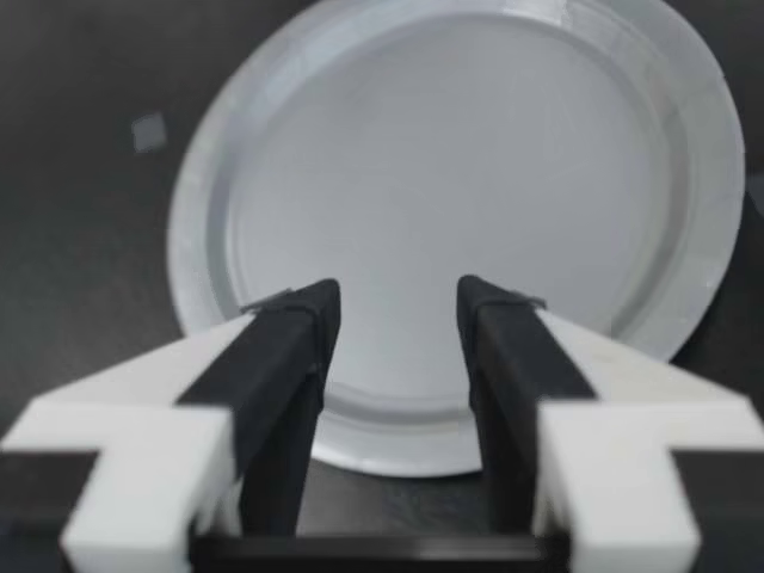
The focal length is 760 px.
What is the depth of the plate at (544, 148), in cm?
33.2
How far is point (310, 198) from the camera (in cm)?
36.4
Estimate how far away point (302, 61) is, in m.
0.39
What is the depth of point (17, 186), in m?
0.43
